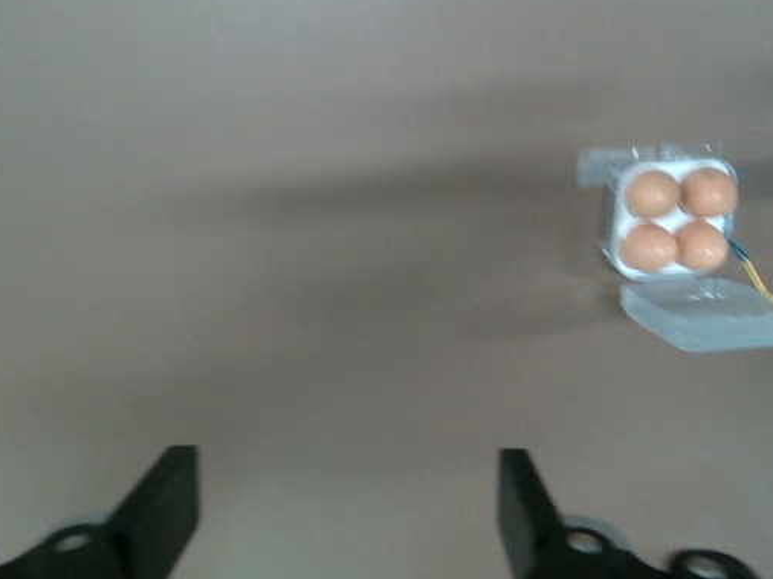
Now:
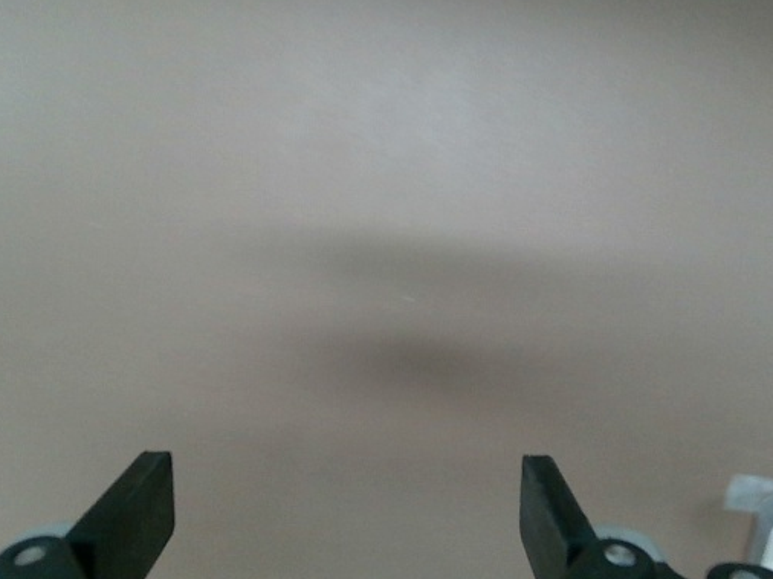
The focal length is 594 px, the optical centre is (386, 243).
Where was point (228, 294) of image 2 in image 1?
[5, 74]
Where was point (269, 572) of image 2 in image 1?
[152, 367]
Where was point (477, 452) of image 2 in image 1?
[328, 189]
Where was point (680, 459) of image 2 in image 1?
[527, 147]
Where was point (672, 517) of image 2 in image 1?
[530, 207]
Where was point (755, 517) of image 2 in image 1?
[605, 189]
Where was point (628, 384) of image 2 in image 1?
[462, 80]
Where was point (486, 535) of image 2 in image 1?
[358, 272]
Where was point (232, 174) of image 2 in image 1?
out of view
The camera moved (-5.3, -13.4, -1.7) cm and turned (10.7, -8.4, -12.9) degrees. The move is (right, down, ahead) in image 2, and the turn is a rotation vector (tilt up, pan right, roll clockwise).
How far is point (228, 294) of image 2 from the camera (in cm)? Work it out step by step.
In image 1: (5, 74)
Lens distortion: small
With the camera's turn undone = (5, 74) rotated by (-10.7, 8.4, 12.9) degrees = (160, 134)
Parallax in y = 134 - 294 = -160 px
Pixels from centre = 134 - 243 = -109 px
Depth = (focal length * move down - pixels from centre * move ahead) / parallax = (594 * (-13.4) - (-109) * (-1.7)) / (-160) = (-7959.6 - 185.3) / (-160) = -8144.9 / (-160) = 50.9 cm
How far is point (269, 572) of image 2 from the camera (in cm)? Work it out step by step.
In image 1: (152, 367)
Lens distortion: small
With the camera's turn undone = (152, 367) rotated by (-10.7, 8.4, 12.9) degrees = (205, 431)
Parallax in y = 431 - 572 = -141 px
Pixels from centre = 431 - 243 = 188 px
Depth = (focal length * move down - pixels from centre * move ahead) / parallax = (594 * (-13.4) - 188 * (-1.7)) / (-141) = (-7959.6 - (-319.6)) / (-141) = -7640 / (-141) = 54.2 cm
